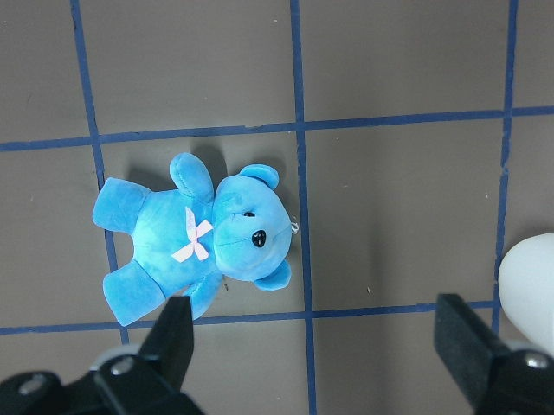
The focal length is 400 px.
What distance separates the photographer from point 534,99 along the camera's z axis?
17.99 inches

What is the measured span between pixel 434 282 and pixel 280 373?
0.220 meters

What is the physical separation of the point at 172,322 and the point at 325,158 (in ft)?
1.178

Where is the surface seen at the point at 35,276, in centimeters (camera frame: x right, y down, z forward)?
(-29.8, 8.4, 48.4)

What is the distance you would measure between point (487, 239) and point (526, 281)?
0.063m

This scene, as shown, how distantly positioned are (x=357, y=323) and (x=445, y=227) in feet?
0.517

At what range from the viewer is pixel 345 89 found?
0.454m

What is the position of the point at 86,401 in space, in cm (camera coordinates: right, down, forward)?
(-5.0, 5.0, 10.1)

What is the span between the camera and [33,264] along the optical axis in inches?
18.98

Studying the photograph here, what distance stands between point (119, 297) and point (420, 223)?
0.344 m

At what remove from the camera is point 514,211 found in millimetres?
475

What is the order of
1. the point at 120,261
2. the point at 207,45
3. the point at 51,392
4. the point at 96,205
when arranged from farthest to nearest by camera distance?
the point at 120,261
the point at 207,45
the point at 96,205
the point at 51,392

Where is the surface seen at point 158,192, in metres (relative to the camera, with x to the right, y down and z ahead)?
(-0.133, -0.016, 0.437)

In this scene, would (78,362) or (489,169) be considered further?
(78,362)

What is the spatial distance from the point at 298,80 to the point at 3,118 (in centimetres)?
34.0

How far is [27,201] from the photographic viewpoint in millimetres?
471

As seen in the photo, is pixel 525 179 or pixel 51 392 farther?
pixel 525 179

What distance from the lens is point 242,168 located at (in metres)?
0.464

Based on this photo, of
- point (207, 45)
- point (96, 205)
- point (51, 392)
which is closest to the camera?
point (51, 392)

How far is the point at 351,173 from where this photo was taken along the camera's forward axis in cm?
46.7

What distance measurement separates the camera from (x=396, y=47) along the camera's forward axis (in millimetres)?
448

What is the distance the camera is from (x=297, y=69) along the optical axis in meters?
0.450

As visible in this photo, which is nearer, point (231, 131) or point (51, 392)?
point (51, 392)
